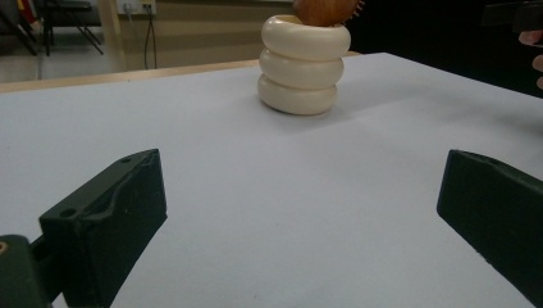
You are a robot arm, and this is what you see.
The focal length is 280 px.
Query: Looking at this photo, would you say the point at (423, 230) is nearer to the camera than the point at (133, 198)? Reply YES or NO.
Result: NO
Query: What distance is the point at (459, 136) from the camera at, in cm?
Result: 33.9 cm
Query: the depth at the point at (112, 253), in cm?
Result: 6.4 cm
